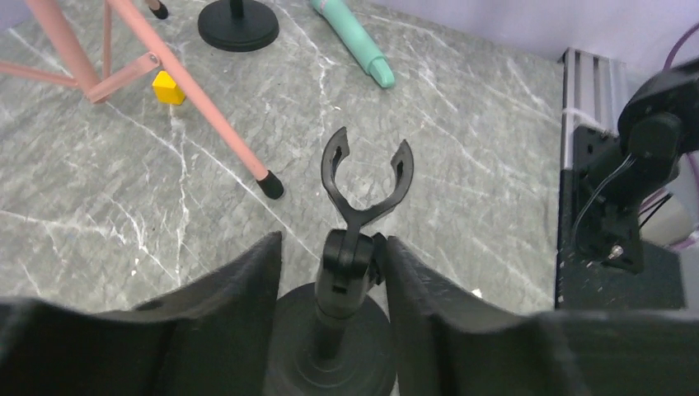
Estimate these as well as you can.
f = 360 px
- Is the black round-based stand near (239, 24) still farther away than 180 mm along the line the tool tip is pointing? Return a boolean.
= True
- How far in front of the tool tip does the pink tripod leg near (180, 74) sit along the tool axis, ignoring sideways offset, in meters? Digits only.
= 0.165
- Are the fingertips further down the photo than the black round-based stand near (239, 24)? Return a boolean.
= True
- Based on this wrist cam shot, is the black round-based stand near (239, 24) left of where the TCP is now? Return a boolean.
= True
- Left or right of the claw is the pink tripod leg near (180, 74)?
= left
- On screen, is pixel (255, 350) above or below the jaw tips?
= Below
